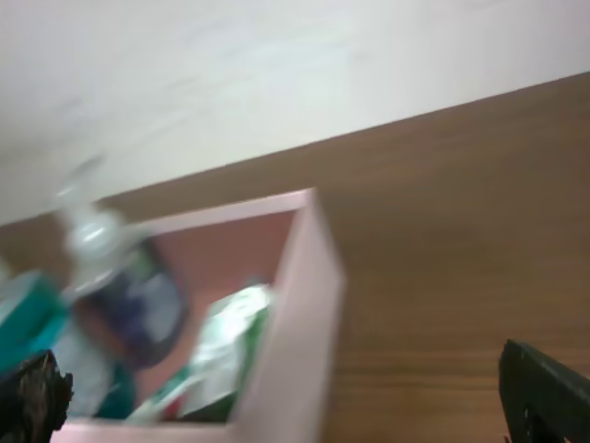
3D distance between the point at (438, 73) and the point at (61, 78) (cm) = 56.5
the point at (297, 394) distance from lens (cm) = 24.2
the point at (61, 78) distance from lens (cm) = 64.4
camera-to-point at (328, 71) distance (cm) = 57.6
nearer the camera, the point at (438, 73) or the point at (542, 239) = point at (542, 239)
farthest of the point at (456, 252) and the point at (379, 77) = point at (379, 77)
